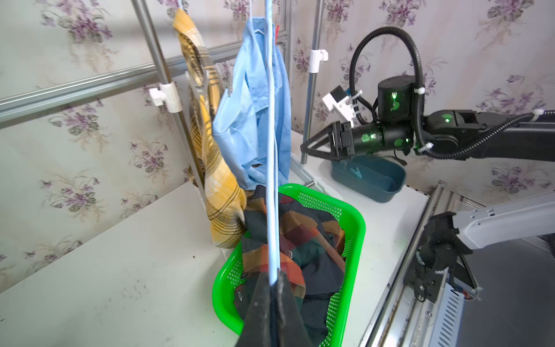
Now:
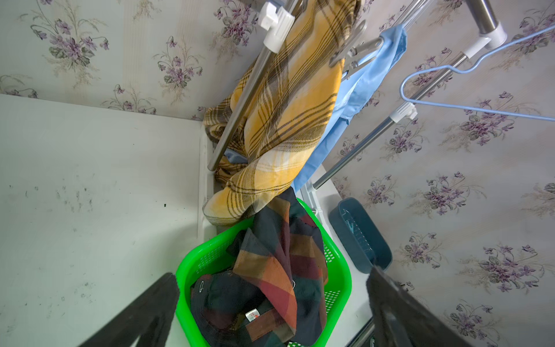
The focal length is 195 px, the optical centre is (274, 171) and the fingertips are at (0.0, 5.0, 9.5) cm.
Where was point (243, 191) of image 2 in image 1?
[214, 216]
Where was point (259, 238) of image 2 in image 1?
[252, 237]
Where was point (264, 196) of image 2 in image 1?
[233, 208]
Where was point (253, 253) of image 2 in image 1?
[251, 251]
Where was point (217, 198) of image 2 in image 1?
[210, 230]
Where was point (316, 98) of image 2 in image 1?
[203, 130]
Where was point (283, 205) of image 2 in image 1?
[259, 202]
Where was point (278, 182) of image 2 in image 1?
[227, 195]
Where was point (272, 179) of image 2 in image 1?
[220, 197]
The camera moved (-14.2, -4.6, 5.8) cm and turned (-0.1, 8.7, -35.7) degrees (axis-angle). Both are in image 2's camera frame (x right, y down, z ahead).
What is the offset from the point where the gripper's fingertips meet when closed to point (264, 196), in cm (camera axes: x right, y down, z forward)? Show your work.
In image 1: (233, 208)
Lens distortion: small
With the camera's turn undone = (233, 208) rotated by (0.1, -8.7, 35.7) degrees = (188, 168)
Shift in x = 188 - 264 = -76 px
Pixels from centre = 188 - 274 = -86 px
Depth = (focal length * move right - pixels from centre * move ahead) / shift = (195 * (-14.2) - (-86) * 5.8) / (-76) = (-2769 - (-498.8)) / (-76) = -2270.2 / (-76) = 29.9 cm
Right of the camera = (x - centre x) * depth / focal length = (264 - 274) * 29.9 / 195 = -1.5 cm
Down from the camera = (y - centre y) * depth / focal length = (196 - 171) * 29.9 / 195 = 3.8 cm
From the fingertips = (right, down, depth) - fingertips = (-1.5, 3.8, 29.9) - (0.0, 5.0, 9.5) = (-1.5, -1.2, 20.4) cm
Between the fingers? no
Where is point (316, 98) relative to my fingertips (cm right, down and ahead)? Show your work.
In image 1: (203, 130)
Lens distortion: small
With the camera's turn undone = (203, 130) rotated by (0.1, -8.7, 35.7) degrees = (210, 82)
Shift in x = 210 - 316 = -106 px
Pixels from centre = 210 - 274 = -64 px
Depth = (focal length * move right - pixels from centre * move ahead) / shift = (195 * (-14.2) - (-64) * 5.8) / (-106) = (-2769 - (-371.2)) / (-106) = -2397.8 / (-106) = 22.6 cm
Right of the camera ≈ 4.9 cm
Down from the camera ≈ -7.9 cm
From the fingertips = (right, down, depth) - fingertips = (4.9, -7.9, 22.6) - (0.0, 5.0, 9.5) = (4.9, -12.9, 13.1) cm
Between the fingers? no
